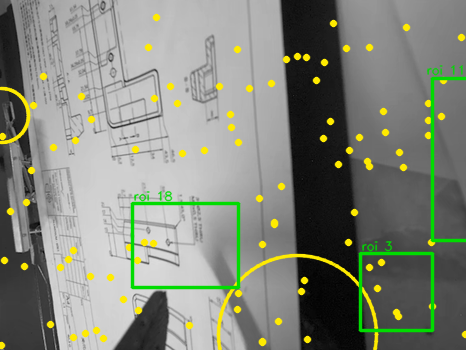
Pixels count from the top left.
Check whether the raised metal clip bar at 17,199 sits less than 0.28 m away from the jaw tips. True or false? true
